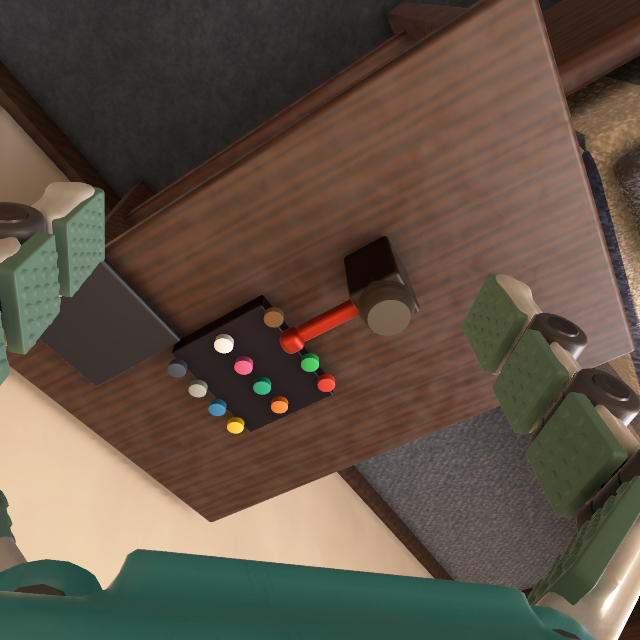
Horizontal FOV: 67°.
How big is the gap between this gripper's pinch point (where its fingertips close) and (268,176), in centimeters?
49.9

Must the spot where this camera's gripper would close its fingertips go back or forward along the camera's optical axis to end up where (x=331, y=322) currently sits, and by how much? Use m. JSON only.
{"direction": "forward", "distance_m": 0.486}

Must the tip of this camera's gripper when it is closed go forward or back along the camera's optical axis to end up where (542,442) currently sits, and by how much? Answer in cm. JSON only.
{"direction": "back", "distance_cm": 3.5}

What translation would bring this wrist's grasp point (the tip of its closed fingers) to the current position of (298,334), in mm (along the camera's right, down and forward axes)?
(-23, 37, 498)

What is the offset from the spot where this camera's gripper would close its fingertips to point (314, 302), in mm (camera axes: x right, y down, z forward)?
(-2, -9, 576)

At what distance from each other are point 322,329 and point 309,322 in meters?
0.021

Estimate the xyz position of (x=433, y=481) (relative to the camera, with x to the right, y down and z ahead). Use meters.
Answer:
(0.504, 0.717, 2.122)

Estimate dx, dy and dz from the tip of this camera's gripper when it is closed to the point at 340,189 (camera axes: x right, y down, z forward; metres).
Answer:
(0.033, -0.154, 0.479)

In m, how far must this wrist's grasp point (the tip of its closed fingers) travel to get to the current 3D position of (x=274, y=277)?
0.555

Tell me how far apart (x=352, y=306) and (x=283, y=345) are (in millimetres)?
108

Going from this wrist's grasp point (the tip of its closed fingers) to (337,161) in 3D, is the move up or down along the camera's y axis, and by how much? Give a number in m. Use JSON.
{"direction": "up", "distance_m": 0.184}

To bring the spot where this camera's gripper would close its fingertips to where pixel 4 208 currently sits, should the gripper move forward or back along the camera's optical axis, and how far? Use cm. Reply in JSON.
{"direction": "back", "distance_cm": 4.0}

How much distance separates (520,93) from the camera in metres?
0.567

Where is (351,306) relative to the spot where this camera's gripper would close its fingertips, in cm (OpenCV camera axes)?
(4.7, 0.0, 47.5)

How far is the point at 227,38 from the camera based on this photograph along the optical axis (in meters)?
1.147

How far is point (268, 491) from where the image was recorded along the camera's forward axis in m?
0.980

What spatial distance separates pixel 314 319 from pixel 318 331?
17 mm

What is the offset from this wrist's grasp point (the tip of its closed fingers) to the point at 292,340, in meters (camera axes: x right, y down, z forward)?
(-0.031, 0.045, 0.493)

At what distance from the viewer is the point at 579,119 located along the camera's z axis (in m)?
0.782

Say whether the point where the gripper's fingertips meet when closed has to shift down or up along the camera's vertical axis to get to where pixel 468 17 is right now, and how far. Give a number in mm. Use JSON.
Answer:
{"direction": "up", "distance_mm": 314}
